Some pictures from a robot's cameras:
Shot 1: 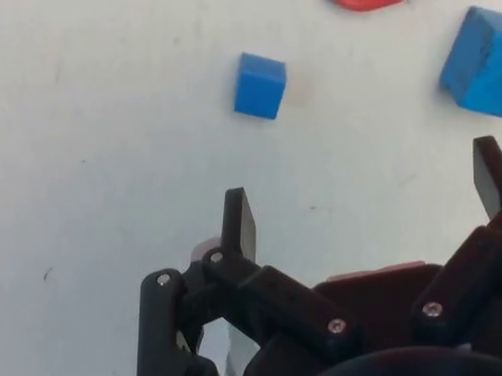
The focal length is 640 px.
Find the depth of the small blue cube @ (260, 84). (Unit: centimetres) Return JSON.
{"answer_cm": 40.7}
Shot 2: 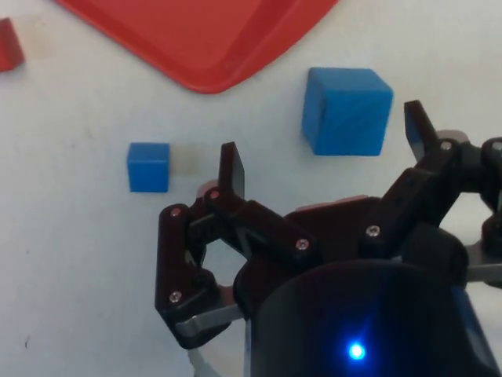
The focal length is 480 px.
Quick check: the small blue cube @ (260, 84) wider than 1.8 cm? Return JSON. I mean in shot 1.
{"answer": true}
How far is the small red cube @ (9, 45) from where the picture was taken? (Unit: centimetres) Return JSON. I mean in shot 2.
{"answer_cm": 31.1}
